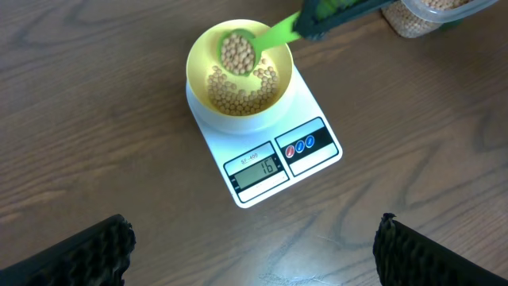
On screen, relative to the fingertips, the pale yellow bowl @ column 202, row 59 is higher.
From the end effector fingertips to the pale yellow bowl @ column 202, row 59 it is 10 inches.
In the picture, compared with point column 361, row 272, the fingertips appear higher.
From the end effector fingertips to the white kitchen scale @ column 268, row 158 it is 9 inches.
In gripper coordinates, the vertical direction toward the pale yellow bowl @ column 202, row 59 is up.
